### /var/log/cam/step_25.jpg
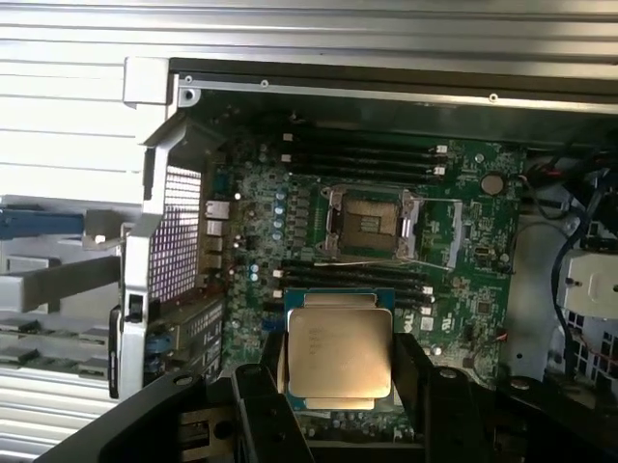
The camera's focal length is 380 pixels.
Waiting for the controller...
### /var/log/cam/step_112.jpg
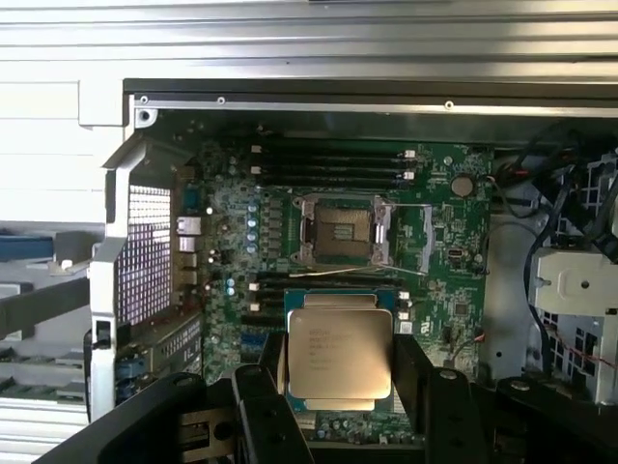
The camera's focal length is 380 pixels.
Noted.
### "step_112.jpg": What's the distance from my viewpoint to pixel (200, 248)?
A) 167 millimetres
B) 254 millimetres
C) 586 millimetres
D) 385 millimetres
D) 385 millimetres

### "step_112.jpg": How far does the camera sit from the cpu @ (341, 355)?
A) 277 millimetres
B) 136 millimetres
B) 136 millimetres

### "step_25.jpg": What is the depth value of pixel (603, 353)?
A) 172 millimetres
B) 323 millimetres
B) 323 millimetres

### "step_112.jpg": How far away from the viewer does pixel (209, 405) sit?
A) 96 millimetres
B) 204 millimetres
A) 96 millimetres

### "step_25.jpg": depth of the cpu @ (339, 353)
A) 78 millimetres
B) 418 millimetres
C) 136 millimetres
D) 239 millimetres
C) 136 millimetres

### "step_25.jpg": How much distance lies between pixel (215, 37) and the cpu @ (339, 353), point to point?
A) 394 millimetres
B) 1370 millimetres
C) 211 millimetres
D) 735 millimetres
A) 394 millimetres

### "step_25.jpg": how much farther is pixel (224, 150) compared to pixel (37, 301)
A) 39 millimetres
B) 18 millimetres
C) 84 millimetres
C) 84 millimetres

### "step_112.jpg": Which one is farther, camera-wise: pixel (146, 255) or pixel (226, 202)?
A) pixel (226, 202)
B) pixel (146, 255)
A) pixel (226, 202)

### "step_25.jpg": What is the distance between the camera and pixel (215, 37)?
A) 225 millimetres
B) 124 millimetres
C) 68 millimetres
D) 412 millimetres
D) 412 millimetres

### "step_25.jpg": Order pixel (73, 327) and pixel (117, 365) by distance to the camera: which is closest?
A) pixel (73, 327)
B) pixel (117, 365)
B) pixel (117, 365)

